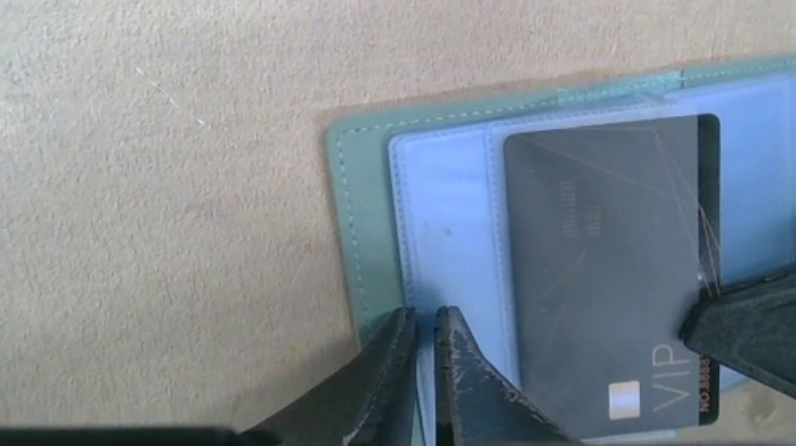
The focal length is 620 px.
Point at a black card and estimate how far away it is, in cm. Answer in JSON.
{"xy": [613, 203], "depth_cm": 16.1}
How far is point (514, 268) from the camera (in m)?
0.160
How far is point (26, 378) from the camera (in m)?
0.123
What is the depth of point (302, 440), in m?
0.072
